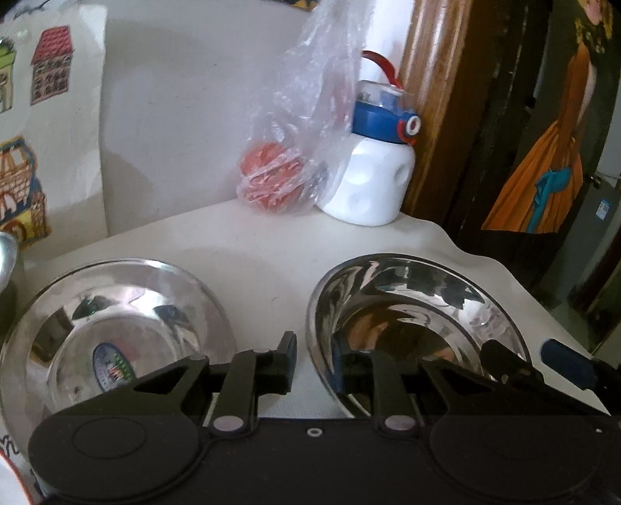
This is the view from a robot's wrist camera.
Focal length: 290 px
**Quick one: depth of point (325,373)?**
0.132 m from the camera.

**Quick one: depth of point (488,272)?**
0.287 m from the camera.

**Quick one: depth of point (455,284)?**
0.216 m from the camera.

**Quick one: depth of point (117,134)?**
0.202 m from the camera.

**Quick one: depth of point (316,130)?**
0.251 m from the camera.

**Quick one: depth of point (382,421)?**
0.058 m from the camera.

